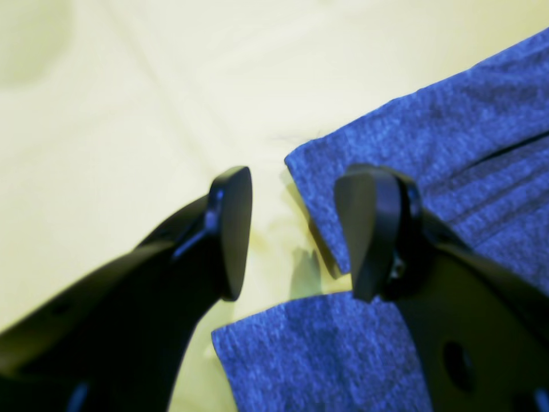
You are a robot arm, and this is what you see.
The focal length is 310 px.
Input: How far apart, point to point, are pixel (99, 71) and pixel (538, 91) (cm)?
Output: The Euclidean distance from pixel (99, 71) to pixel (538, 91) measures 28.7 centimeters.
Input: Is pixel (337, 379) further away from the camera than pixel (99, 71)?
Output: No.
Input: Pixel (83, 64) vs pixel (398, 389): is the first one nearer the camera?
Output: No.
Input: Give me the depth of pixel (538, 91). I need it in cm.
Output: The estimated depth of pixel (538, 91) from the camera is 18.5 centimeters.
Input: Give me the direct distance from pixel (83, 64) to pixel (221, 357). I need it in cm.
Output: The 3D distance between pixel (83, 64) and pixel (221, 357) comes to 20.3 centimeters.
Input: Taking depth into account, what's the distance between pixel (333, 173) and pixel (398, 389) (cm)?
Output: Measured point to point, pixel (333, 173) and pixel (398, 389) are 12.9 centimeters apart.
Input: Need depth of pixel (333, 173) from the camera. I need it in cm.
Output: The range from the camera to pixel (333, 173) is 18.7 centimeters.
